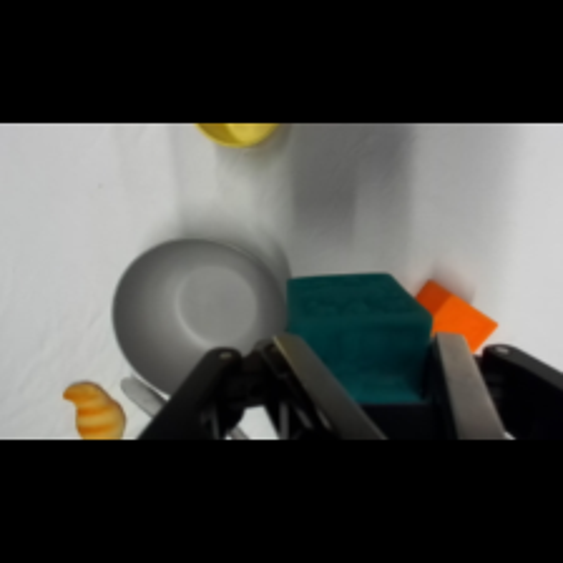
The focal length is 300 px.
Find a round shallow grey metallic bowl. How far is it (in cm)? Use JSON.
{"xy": [179, 302], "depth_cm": 34.9}
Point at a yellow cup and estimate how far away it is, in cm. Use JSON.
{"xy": [237, 136], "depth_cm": 30.2}
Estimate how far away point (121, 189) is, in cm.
32.4
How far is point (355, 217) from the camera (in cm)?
31.8
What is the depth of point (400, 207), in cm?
31.3
